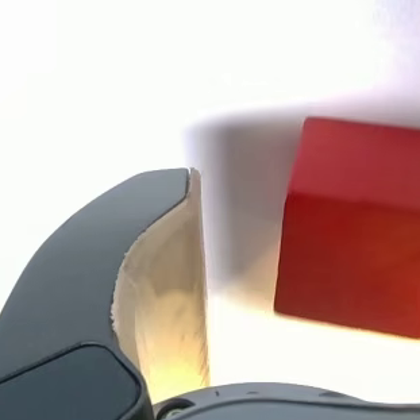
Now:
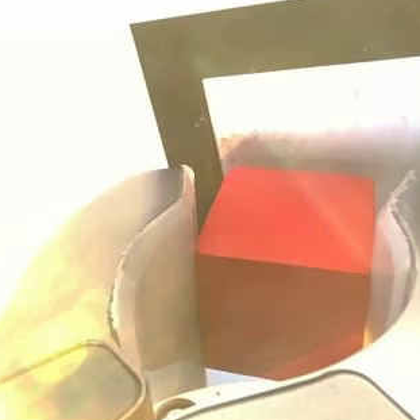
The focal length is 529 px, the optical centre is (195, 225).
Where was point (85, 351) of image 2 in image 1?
moved
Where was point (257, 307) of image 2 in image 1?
out of view
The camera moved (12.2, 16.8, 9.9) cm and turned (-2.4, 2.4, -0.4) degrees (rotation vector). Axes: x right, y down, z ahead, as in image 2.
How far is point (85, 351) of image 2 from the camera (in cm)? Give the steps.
In image 1: it moved, so can't triangulate
Estimated depth ≈ 7.2 cm
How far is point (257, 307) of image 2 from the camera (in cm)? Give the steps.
In image 1: out of view, so can't triangulate
Estimated depth ≈ 11.6 cm
